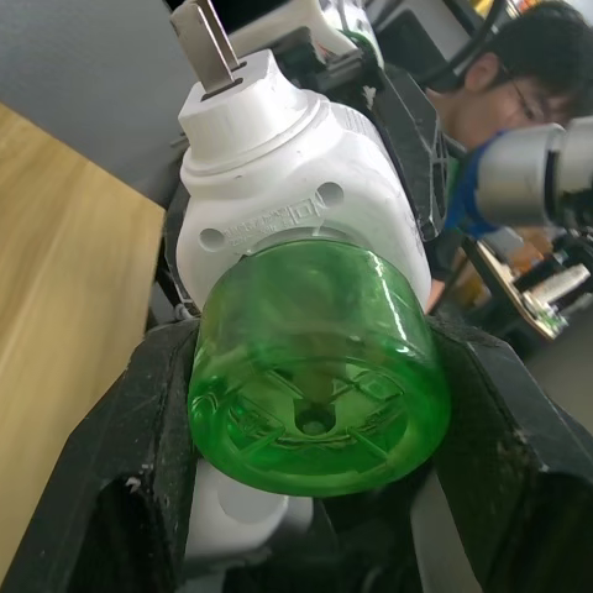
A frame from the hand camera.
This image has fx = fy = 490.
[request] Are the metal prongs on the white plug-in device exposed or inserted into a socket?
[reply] The metal prongs are exposed and not inserted into a socket.
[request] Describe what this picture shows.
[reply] A black gripper holds a white plug-in device with flat metal prongs and a translucent green container attached, beside a wooden surface, with a person wearing glasses and a robot arm blurred in the background.
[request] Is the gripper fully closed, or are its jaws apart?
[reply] The gripper's jaws are apart, with an object between them.
[request] Give your best guess for how wide the green liquid bottle located at (318, 370) is. (in centimetres)
[reply] 3.8 cm
